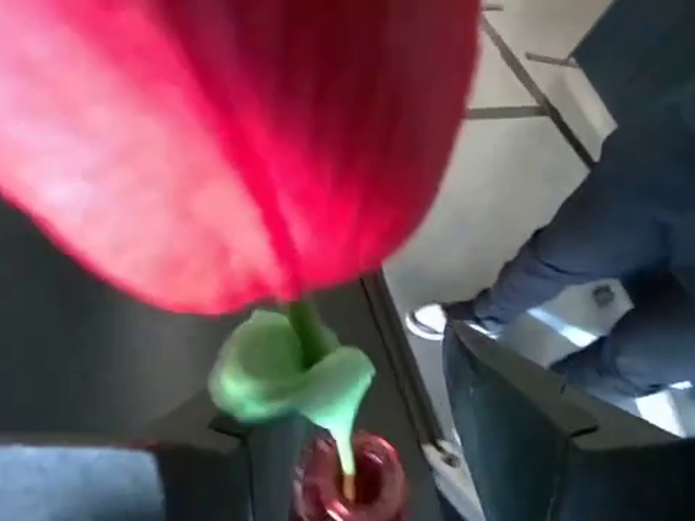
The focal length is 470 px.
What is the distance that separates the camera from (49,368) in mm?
303

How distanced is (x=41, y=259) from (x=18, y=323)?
2.04 inches

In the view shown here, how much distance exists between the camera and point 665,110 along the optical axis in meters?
0.616

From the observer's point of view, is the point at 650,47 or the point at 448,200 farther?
the point at 650,47

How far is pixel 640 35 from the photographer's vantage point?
79.76 inches

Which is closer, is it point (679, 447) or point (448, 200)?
point (679, 447)

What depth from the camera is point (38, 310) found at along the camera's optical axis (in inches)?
12.67

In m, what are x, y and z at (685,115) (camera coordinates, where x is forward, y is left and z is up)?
(0.576, -0.413, 0.178)

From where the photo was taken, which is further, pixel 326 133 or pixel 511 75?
pixel 511 75

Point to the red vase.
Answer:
(351, 485)

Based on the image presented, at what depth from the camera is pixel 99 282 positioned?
0.343 metres

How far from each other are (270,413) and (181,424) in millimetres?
12

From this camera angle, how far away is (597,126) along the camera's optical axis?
2.210m

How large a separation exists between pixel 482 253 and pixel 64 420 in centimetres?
147.6

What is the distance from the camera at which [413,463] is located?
0.325 metres

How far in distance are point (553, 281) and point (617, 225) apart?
23.4cm

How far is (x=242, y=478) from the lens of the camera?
52 millimetres

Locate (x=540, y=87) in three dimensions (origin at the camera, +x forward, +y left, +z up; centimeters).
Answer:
(229.3, -93.9, 84.2)
